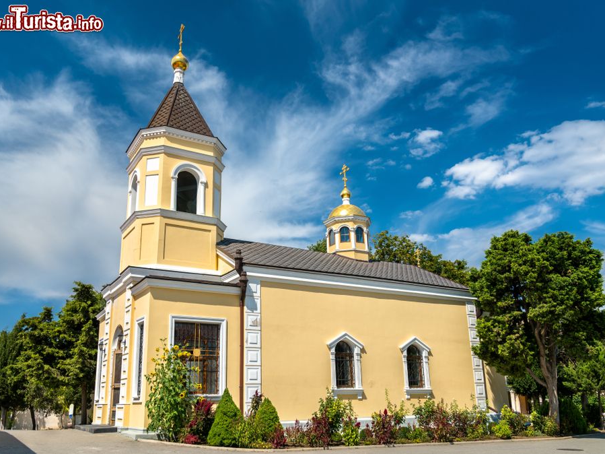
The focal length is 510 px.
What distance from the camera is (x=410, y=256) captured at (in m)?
36.6

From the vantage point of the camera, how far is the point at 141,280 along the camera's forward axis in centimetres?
1602

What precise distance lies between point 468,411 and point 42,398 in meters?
25.2

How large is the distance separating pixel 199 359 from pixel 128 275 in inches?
150

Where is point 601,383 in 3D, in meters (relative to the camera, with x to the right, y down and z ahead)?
(13.97, 7.30, 23.76)

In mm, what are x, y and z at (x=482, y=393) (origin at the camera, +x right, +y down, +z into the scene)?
(7396, 6834, 20874)

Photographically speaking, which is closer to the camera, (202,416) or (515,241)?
(202,416)

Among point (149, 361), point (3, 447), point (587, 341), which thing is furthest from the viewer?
point (587, 341)

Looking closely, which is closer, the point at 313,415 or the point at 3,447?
the point at 3,447

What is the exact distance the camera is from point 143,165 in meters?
18.9

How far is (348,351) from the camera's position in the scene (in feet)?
61.1

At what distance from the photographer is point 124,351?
1644 centimetres

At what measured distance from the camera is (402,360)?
63.9 ft

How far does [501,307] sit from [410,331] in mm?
3523

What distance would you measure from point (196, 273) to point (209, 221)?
2.07 m

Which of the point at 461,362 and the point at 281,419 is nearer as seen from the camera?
the point at 281,419

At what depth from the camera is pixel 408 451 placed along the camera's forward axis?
1307 cm

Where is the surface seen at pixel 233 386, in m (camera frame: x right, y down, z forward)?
(-2.14, 4.99, 15.88)

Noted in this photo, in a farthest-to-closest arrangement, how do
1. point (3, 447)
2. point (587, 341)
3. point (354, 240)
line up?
point (354, 240)
point (587, 341)
point (3, 447)

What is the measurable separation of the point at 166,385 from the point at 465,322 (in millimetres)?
13276

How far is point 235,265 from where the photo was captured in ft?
55.6

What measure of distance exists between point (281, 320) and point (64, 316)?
47.7 feet

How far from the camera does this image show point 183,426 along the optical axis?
13813mm
